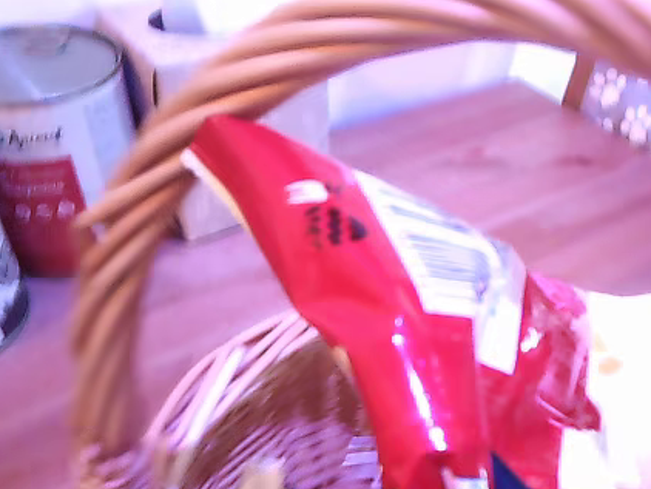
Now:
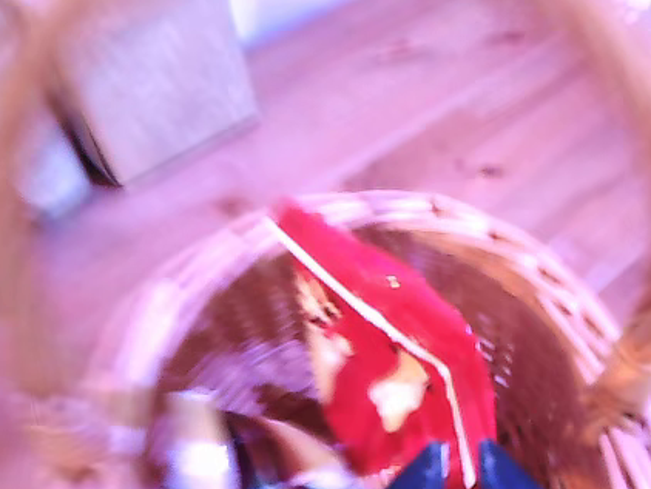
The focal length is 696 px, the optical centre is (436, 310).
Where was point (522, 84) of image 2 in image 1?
[588, 206]
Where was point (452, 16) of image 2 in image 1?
[527, 133]
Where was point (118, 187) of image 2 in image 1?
[182, 241]
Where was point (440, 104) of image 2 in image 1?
[507, 212]
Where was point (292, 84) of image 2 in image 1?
[366, 171]
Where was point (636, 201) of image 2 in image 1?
out of view
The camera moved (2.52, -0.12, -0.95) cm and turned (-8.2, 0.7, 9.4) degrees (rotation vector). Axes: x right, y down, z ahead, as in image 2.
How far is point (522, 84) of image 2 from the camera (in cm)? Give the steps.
In image 1: (588, 206)
Lens distortion: small
Without the rotation = (588, 206) rotated by (8.2, -0.7, -9.4) degrees = (556, 78)
Parallax in x = 556 − 522 = 34 px
Pixels from centre = 556 − 436 = 120 px
Depth = (focal length × move right − pixels from centre × move ahead) / parallax = (696 × 2.52 − 120 × (-0.95)) / 34 = (1753.92 − (-114)) / 34 = 1867.92 / 34 = 54.9 cm
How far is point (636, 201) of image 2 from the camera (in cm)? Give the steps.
In image 1: out of view, so can't triangulate
Estimated depth ≈ 45.0 cm
